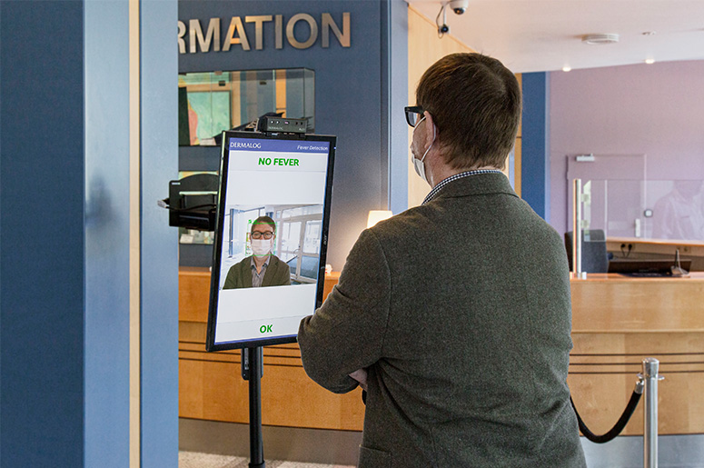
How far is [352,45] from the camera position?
503 cm

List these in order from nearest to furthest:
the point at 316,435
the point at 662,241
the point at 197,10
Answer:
the point at 316,435 < the point at 197,10 < the point at 662,241

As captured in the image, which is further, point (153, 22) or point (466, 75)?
point (153, 22)

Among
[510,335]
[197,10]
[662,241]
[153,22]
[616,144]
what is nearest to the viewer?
[510,335]

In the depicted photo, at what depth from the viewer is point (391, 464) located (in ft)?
4.44

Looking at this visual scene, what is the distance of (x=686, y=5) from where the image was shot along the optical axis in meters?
5.53

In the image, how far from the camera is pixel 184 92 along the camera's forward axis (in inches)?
211

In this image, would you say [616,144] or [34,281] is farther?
[616,144]

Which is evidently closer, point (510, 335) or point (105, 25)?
point (510, 335)

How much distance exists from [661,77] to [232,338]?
11.8m

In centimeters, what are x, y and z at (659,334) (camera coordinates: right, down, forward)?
(199, 65, 440)

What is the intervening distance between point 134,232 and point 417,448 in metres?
1.44

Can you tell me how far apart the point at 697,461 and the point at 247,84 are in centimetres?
410

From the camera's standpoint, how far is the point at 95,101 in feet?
6.92

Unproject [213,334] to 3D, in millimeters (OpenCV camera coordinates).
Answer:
(-462, 335, 2250)

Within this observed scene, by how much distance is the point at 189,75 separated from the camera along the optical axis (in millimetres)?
5305

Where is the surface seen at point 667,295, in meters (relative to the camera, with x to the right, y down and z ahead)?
(2.02, 0.39, 4.33)

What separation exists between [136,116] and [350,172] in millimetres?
2817

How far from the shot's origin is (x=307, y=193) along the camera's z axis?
2.39 metres

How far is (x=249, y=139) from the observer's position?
7.32 feet

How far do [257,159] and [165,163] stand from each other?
0.48m

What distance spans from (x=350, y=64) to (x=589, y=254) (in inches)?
186

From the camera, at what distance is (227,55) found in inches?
209
